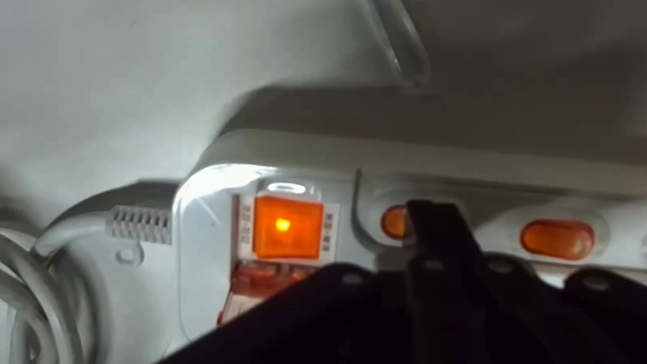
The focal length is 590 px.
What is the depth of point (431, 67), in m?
0.196
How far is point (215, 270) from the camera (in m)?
0.183
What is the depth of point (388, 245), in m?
0.181
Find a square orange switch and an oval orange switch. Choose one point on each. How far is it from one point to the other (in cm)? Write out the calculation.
Square orange switch: pixel (289, 219), depth ≈ 18.0 cm
Oval orange switch: pixel (558, 239), depth ≈ 17.6 cm
Offset in the image plane ≈ 8.2 cm
Depth offset = 18.0 - 17.6 = 0.4 cm
Total distance = √(offset in the image plane² + depth offset²) = √(8.2² + 0.4²) = 8.2 cm
